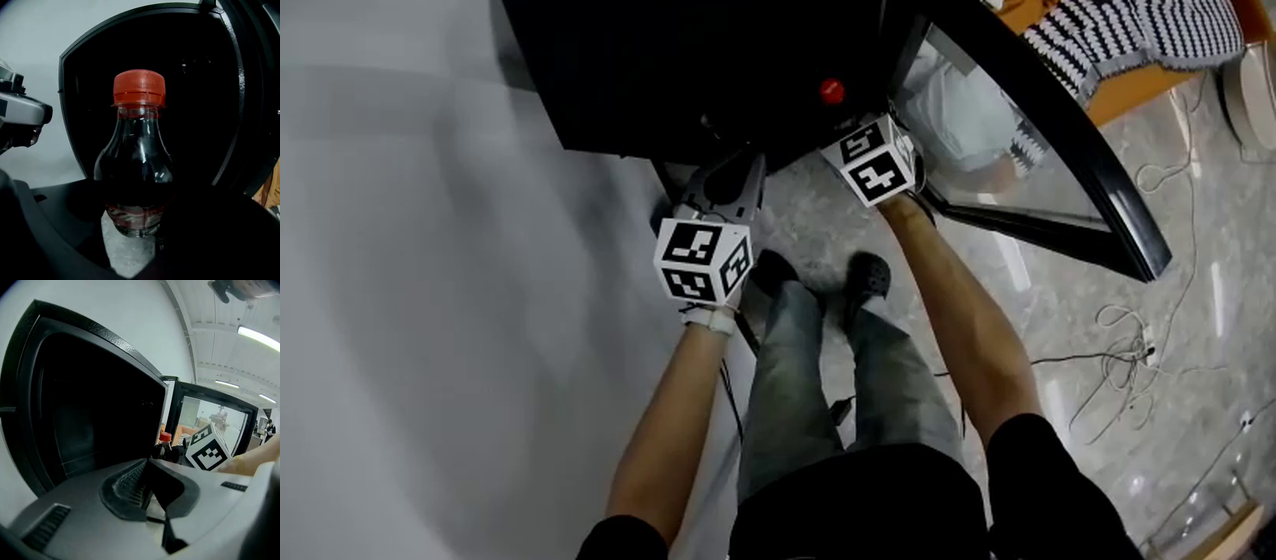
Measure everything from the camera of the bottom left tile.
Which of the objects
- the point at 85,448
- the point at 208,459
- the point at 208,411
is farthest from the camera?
the point at 85,448

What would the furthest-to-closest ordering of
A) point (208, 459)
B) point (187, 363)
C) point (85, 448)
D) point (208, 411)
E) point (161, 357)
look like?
point (187, 363)
point (161, 357)
point (85, 448)
point (208, 411)
point (208, 459)

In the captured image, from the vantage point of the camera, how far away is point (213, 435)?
110mm

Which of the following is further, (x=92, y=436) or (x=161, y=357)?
(x=161, y=357)

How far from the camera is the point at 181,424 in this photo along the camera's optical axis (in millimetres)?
302

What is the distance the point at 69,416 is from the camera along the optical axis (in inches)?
11.94

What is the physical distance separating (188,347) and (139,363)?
2802 mm

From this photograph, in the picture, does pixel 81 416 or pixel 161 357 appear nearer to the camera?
pixel 81 416

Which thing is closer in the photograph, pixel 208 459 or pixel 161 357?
pixel 208 459

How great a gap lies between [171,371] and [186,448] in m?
1.318

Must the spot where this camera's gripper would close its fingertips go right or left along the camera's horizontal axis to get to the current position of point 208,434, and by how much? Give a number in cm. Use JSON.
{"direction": "right", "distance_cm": 10.9}

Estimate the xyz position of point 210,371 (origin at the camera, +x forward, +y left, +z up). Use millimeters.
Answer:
(2440, -2884, 2048)

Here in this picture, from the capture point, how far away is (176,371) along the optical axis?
131.5cm

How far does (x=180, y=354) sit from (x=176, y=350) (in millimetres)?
283

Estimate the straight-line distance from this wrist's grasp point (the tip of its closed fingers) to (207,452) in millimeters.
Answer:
104

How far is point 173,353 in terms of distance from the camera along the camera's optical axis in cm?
103.3

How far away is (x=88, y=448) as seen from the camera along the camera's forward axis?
16.23 inches

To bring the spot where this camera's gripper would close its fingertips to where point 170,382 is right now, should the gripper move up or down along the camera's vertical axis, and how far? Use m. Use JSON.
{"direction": "up", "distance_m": 0.193}

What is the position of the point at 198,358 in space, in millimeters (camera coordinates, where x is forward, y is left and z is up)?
(2108, -2036, 2224)

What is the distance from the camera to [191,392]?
0.829ft

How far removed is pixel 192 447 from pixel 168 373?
124.1 centimetres

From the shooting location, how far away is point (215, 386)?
3.617 meters

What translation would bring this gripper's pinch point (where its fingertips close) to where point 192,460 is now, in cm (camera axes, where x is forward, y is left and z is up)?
(1.8, -8.0, -2.3)

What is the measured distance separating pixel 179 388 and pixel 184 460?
0.219 m

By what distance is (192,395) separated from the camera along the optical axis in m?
0.257

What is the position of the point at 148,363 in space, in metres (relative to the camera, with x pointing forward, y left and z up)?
(0.169, -0.019, 0.132)

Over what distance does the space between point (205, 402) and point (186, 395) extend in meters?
0.080
